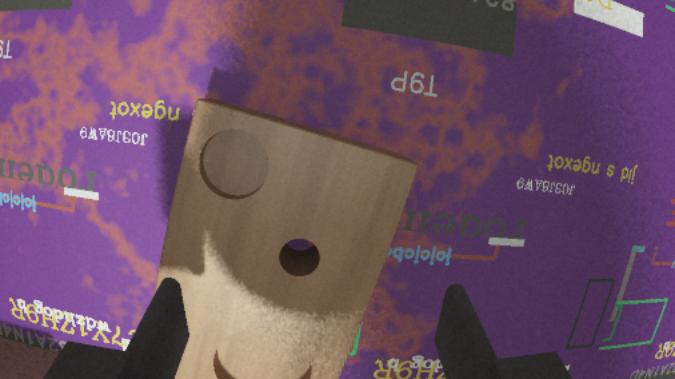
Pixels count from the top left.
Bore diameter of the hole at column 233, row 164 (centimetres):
2.4
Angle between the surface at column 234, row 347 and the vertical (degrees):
90
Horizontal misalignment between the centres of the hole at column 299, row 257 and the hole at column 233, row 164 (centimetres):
3.9
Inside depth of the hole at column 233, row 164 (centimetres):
0.6
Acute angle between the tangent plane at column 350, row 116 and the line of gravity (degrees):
90
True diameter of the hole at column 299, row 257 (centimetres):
1.4
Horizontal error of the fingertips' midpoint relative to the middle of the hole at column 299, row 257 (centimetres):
0.7
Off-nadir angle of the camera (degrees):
13
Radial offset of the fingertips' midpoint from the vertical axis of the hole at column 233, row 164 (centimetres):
4.6
